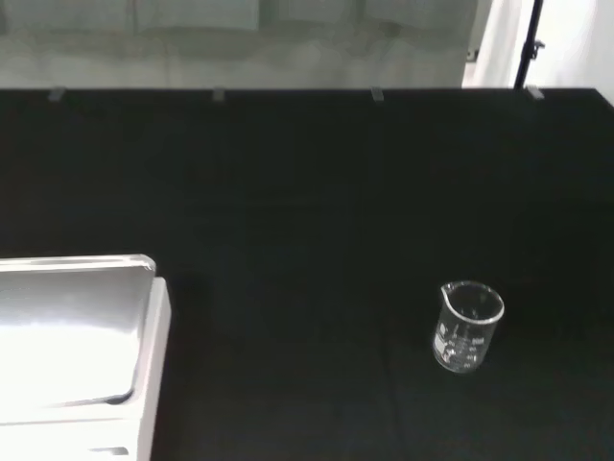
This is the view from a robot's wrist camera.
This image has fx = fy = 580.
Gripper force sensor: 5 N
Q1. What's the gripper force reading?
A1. 5 N

Q2. The surface at (379, 376) is how far from the scale at pixel (82, 355), in cm? Round it.
A2. roughly 27 cm

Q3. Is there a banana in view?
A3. No, there isn't.

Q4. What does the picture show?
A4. A small glass beaker stands on a black surface, with a white device with a shiny metal top at the lower left.

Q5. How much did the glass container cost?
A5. Can't tell from the photo.

Q6. Depth to the scale at pixel (82, 355), please. Use cm. Round it.
A6. roughly 48 cm

